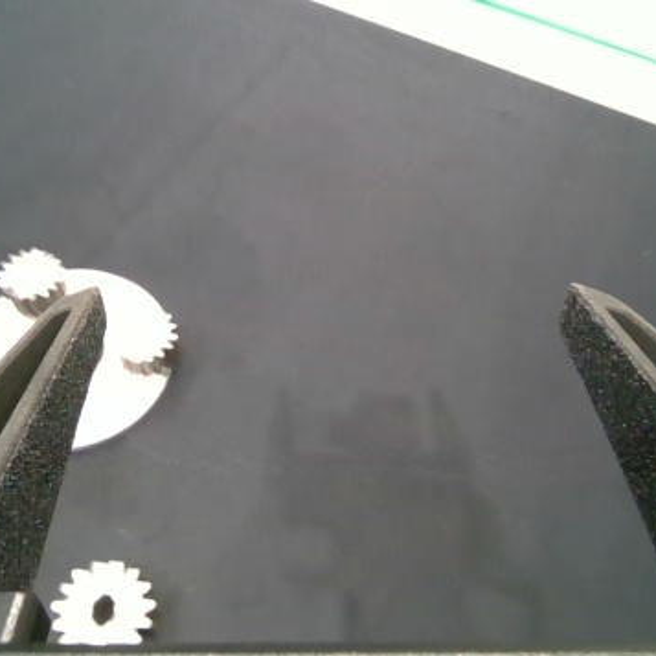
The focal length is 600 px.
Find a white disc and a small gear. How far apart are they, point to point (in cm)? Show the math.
White disc: at (125, 392), depth ~ 40.4 cm
Small gear: at (105, 607), depth ~ 34.3 cm
Difference across the image ~ 11.8 cm
Depth difference = 40.4 - 34.3 = 6.1 cm
Total distance = sqrt(difference across the image**2 + depth difference**2) = sqrt(11.8**2 + 6.1**2) = 13.3 cm
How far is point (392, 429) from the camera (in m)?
0.412
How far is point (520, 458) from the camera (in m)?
0.406
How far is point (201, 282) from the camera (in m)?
0.466
